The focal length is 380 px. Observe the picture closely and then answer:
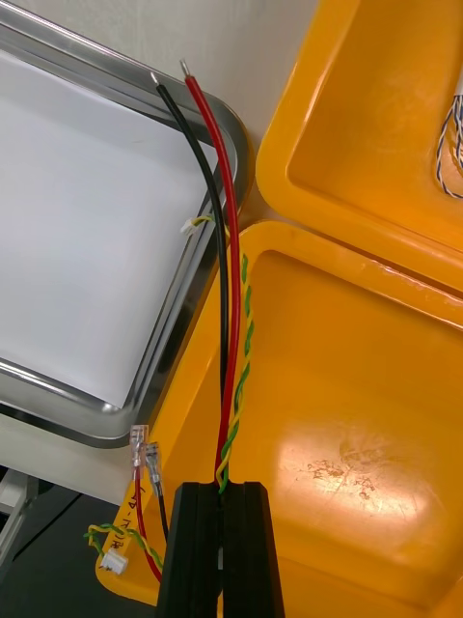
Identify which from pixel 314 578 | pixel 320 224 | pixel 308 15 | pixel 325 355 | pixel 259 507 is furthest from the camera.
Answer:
pixel 314 578

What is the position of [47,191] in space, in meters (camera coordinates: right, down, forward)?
(-0.119, -0.079, 0.256)

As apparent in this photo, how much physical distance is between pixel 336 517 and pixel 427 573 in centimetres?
11.4

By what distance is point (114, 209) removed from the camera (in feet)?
0.84

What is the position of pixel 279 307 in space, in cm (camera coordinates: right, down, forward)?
(4.0, -0.1, 27.5)

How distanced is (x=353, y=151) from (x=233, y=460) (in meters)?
0.25

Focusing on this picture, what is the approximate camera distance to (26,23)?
19.9 centimetres

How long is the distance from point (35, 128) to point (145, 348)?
6.52 inches

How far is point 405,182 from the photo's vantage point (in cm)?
24.1

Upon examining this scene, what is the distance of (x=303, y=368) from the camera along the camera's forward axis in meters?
0.29

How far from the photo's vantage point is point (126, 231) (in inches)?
10.30

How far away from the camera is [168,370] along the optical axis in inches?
10.67

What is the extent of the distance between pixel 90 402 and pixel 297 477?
186 mm

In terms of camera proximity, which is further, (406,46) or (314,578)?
(314,578)

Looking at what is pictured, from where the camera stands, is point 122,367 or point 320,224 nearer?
point 320,224

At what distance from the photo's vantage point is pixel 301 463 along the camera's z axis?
321mm

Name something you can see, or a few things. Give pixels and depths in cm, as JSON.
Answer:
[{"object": "metal tray", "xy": [58, 395], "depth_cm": 30.0}]

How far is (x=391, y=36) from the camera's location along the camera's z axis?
0.21 metres
